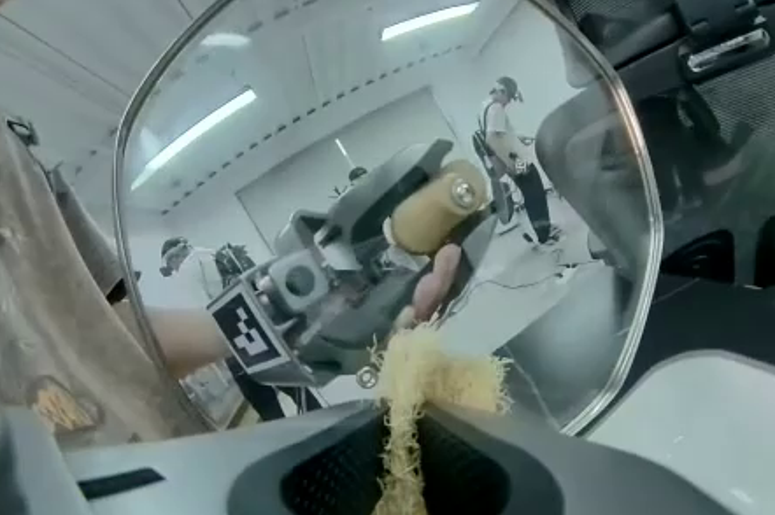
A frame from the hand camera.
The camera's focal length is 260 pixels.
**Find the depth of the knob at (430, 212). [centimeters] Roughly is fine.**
Somewhere near 14 cm.

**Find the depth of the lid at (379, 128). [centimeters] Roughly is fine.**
Somewhere near 390 cm.

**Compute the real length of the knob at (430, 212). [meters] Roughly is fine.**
Looks like 0.06 m.

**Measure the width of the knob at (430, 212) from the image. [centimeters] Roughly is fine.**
Maybe 3 cm.

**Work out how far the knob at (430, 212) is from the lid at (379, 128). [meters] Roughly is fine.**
Best guess: 4.38 m.

